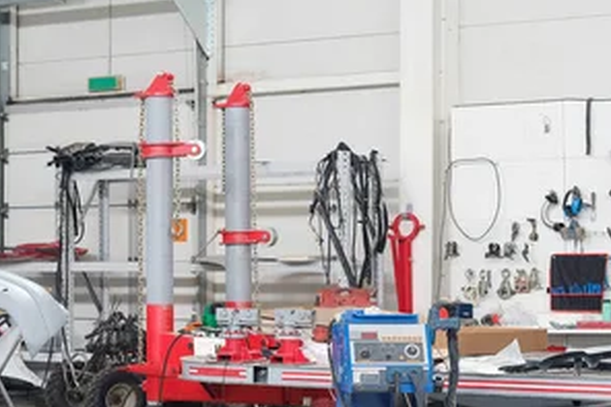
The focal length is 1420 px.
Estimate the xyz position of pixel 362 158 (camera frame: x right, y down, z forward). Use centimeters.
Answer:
(40, -32, 1013)

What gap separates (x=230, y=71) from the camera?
36.8 ft

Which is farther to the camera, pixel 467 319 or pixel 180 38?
pixel 180 38

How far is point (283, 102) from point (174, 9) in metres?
1.29

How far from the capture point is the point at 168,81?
316 inches

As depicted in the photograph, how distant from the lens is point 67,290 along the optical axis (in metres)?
10.9

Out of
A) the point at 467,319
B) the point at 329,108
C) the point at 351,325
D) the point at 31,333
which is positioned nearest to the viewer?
the point at 351,325

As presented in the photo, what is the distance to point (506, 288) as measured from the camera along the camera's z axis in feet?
31.5

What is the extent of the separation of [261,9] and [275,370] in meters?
5.12

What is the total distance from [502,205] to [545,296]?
693mm

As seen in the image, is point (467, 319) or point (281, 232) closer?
point (467, 319)

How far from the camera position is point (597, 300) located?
30.3ft

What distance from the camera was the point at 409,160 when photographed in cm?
997

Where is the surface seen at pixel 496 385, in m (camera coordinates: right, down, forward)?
(0.79, 0.75, 5.81)

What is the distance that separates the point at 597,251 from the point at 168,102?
3102mm

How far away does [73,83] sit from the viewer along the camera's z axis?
12.0 metres

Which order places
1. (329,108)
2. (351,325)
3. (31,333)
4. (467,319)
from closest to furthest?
1. (351,325)
2. (31,333)
3. (467,319)
4. (329,108)

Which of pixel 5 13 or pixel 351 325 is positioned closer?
pixel 351 325

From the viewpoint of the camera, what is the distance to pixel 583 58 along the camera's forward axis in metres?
9.83

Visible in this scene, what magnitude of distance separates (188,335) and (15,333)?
74.4 inches

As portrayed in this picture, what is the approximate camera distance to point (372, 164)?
10.00 m

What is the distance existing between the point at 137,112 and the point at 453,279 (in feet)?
10.4

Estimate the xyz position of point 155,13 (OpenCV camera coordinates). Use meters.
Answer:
(-1.20, -1.53, 11.60)
